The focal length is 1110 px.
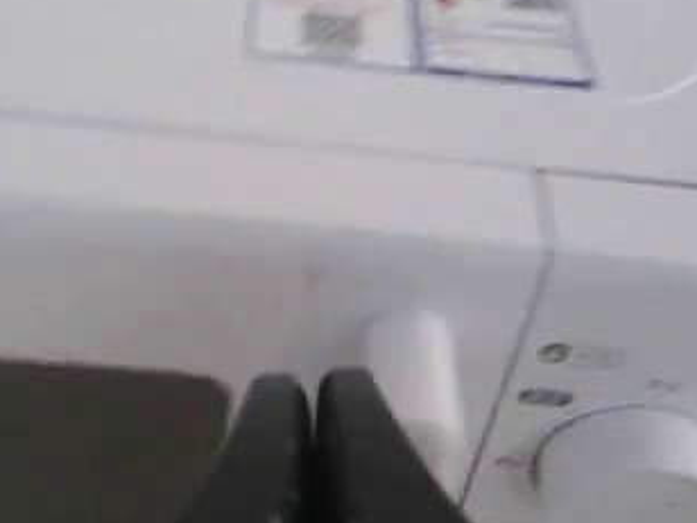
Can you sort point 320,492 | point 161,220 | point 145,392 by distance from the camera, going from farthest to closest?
point 145,392 > point 161,220 > point 320,492

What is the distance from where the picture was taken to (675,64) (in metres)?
0.302

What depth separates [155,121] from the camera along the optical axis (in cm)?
25.8

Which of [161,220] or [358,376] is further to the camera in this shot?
[161,220]

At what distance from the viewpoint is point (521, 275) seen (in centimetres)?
25.0

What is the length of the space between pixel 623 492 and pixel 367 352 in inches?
2.86

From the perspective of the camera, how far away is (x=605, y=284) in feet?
0.824

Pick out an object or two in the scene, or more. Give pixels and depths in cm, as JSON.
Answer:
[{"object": "upright bar handle", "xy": [415, 363], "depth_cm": 24.7}]

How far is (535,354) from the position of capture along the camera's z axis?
0.266 metres

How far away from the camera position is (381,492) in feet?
0.302

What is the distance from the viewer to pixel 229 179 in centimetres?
25.0

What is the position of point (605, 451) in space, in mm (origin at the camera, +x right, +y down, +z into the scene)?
(61, 45, 276)

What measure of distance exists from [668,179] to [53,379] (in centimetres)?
15.6

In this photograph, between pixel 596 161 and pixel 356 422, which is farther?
pixel 596 161

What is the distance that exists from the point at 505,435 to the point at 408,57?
0.100 m

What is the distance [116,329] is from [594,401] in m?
0.116

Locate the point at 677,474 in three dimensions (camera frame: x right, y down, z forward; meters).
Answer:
(0.077, 0.049, 0.270)

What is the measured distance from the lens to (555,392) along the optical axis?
27.6cm
